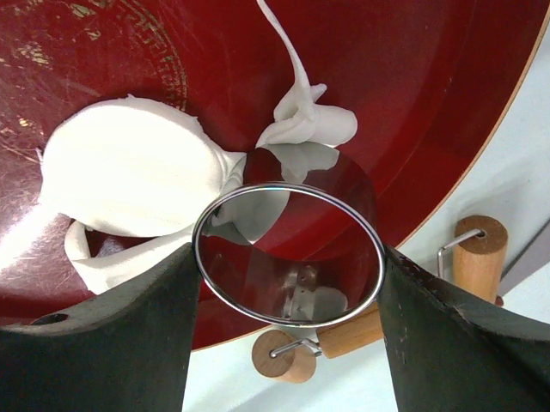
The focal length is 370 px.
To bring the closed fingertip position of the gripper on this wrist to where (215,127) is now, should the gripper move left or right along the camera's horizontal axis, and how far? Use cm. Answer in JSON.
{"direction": "left", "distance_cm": 2.9}

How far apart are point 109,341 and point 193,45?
0.307 feet

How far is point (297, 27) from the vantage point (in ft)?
0.410

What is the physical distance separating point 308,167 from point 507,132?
126mm

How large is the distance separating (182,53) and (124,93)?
2.5 centimetres

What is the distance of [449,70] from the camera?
145 mm

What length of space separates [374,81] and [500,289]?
24.7cm

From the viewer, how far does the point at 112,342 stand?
0.072 m

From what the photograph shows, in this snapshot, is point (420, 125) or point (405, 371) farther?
point (420, 125)

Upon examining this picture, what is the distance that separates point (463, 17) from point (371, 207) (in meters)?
0.078

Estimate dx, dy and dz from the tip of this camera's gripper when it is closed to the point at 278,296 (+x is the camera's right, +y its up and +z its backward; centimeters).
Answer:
(-0.5, -1.9, -0.3)

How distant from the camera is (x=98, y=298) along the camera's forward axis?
0.093 meters

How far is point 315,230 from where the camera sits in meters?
0.186

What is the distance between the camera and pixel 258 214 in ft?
0.517

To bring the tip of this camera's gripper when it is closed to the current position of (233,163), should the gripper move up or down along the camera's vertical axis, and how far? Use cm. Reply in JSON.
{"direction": "up", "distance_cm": 3.5}

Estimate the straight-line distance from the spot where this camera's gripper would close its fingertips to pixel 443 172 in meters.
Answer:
0.075

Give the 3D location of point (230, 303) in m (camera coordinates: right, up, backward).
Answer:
(-0.017, -0.037, -0.142)

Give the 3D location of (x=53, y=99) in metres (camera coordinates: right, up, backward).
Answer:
(-0.073, 0.035, -0.125)

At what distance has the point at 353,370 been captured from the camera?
371 millimetres

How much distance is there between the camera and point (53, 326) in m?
0.068

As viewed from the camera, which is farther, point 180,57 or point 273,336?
point 273,336

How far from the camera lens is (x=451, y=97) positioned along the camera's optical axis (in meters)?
0.148

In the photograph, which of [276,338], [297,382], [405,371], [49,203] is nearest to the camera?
[405,371]

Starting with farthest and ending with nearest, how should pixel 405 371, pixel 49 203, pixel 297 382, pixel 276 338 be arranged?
pixel 297 382, pixel 276 338, pixel 49 203, pixel 405 371

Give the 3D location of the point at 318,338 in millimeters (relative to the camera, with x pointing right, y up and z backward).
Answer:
(31, -94, -259)
